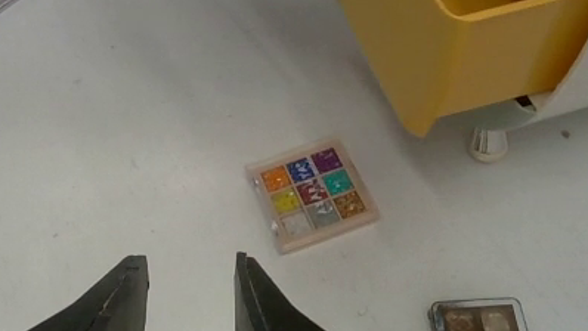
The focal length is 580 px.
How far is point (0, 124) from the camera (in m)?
0.479
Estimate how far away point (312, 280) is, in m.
0.375
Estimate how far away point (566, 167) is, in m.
0.387
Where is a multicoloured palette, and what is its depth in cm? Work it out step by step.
Pixel: (313, 197)
Endpoints: (266, 211), (359, 175)
Size in pixels = √((359 - 266)² + (211 - 175)²) = 100 px
Real size ≈ 6.9 cm
Depth = focal length · real size / size in pixels = 580 · 6.9 / 100 = 40.0 cm
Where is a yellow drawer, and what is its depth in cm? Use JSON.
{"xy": [472, 16], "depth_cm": 24.0}
